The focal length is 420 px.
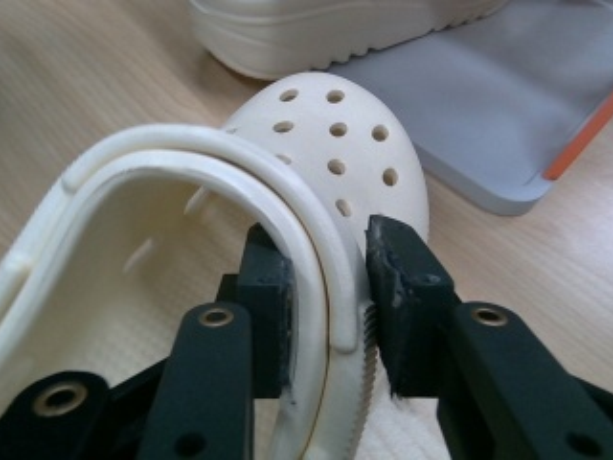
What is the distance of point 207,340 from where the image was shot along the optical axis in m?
0.06

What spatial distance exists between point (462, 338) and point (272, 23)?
0.20 metres

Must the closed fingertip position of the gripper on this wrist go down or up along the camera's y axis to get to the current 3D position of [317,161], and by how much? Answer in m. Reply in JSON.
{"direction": "up", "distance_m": 0.030}

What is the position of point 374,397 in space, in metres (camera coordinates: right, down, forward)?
(0.027, 0.066, 0.164)

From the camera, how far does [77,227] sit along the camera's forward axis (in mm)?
95

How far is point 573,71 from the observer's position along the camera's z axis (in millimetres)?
279

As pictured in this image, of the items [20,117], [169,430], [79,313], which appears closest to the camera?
[169,430]

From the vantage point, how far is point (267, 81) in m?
0.27

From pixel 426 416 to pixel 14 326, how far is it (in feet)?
0.46

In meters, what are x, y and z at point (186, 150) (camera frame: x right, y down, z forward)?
(-0.027, -0.018, 0.092)

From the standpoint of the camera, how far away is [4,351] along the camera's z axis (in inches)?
3.66

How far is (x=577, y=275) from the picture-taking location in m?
0.20

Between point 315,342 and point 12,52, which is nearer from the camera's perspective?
point 315,342

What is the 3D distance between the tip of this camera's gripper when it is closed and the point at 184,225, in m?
0.08

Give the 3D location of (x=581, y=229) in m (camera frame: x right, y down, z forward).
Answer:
(0.142, 0.000, 0.218)

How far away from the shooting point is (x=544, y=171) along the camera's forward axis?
0.720 ft

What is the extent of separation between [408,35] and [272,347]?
0.27 metres

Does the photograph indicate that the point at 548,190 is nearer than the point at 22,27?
Yes

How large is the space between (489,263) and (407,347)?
0.14 metres

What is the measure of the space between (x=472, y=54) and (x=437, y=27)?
0.106 ft

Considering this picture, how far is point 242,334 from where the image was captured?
0.216 feet

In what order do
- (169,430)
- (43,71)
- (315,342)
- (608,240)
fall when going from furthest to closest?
(43,71) > (608,240) > (315,342) > (169,430)

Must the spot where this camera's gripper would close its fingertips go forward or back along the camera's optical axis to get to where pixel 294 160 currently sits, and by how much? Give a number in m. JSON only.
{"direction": "forward", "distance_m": 0.030}

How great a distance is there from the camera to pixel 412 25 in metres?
0.28

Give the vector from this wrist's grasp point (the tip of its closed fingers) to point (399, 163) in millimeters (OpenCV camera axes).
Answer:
(29, -31, 43)

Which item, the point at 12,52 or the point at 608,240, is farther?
the point at 12,52

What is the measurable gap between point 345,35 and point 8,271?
0.718ft
